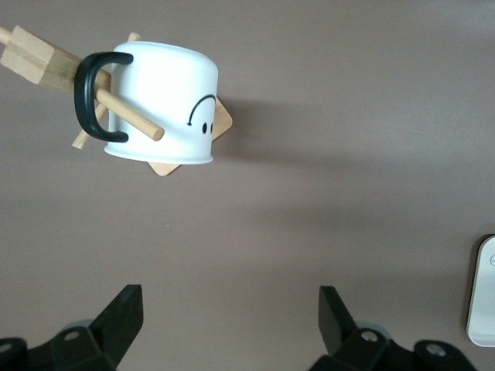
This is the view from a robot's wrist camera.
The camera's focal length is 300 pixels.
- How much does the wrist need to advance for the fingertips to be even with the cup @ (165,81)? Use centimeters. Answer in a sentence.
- That'd be 7.0 cm.
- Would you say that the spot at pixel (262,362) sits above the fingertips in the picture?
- No.
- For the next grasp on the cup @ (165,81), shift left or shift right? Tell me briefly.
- left
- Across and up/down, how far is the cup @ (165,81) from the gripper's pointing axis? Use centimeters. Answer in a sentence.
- You'd move 5.2 cm to the left and 13.6 cm up.
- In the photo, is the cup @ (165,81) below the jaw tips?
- No.
